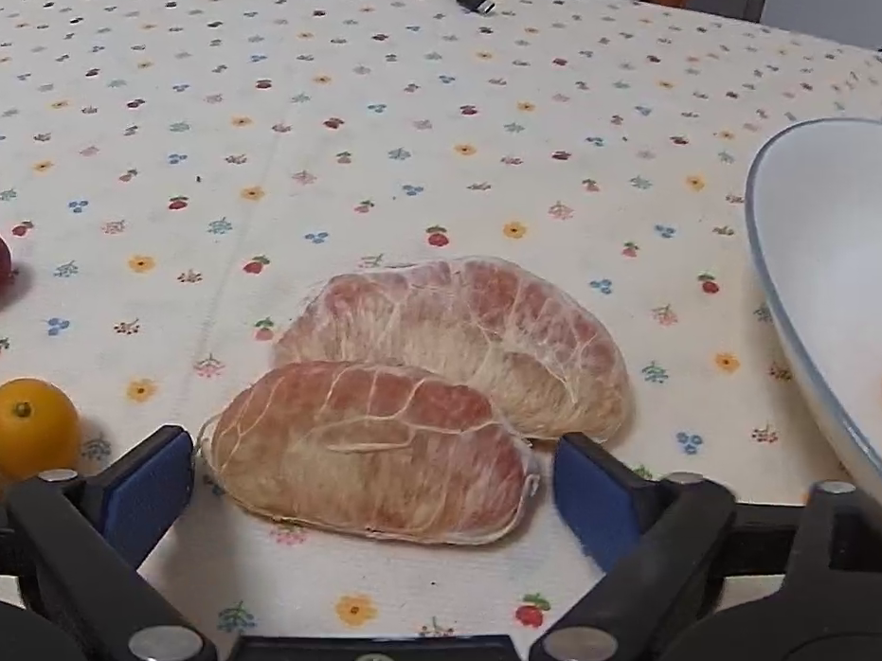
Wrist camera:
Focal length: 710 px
**Does a leftward nudge carry the white plate at pixel (873, 222) toward the centre or away from the centre of the image?**
toward the centre

**Suppose the robot spins its wrist half a turn around the camera's viewing axis. Would the peeled pomelo segment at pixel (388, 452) then appear right or left of the tiny orange at pixel (30, 426)?**
left

**Which side of the tiny orange at pixel (30, 426), right or left in the camera view, faces away from the peeled pomelo segment?**
left

